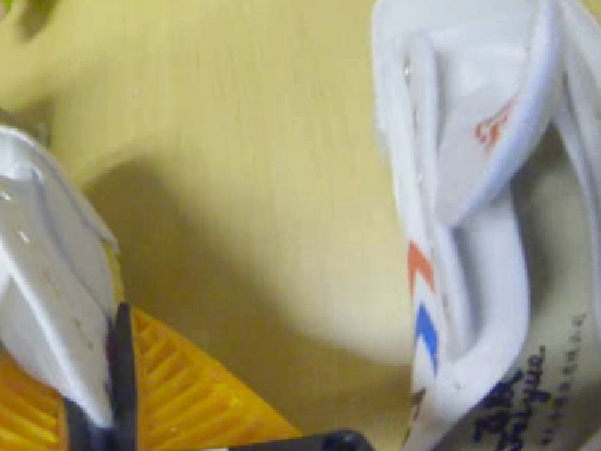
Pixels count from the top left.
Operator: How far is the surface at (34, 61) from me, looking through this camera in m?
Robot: It's 0.275 metres away.
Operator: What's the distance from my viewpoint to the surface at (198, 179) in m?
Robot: The camera is 0.221 metres from the surface at (198, 179).
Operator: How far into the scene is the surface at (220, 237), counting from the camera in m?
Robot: 0.212 metres.
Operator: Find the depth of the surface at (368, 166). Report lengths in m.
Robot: 0.199 metres or so.
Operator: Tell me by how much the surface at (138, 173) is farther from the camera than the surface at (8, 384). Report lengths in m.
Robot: About 0.134 metres.
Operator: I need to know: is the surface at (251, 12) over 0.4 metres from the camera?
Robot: nope
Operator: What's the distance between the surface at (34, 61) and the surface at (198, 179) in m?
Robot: 0.169 metres
